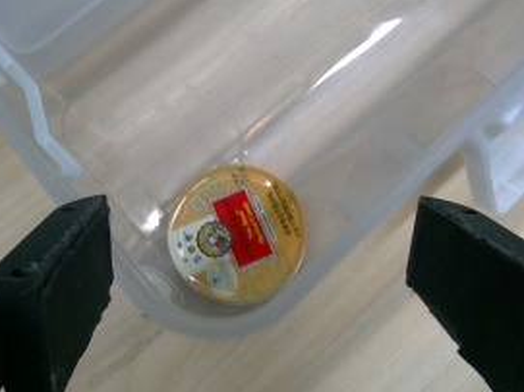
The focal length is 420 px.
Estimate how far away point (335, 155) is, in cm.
24.4
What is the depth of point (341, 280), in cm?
22.5
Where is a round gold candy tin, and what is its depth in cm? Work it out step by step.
Position in the image: (236, 230)
Edge pixels: (212, 298), (265, 172)
Apparent size = √((265 - 212)² + (298 - 172)²) = 137 px
Physical size ≈ 6.9 cm
Depth = focal length × physical size / apparent size = 420 × 6.9 / 137 = 21.2 cm
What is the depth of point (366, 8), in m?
0.270
